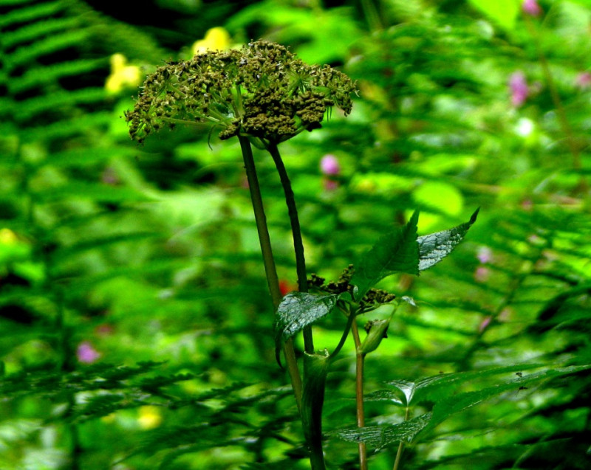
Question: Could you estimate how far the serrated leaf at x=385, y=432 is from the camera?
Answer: 599 mm

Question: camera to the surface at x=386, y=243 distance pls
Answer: 604 mm

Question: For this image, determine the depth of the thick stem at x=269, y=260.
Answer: 638 mm

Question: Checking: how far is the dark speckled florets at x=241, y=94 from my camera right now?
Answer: 661 mm

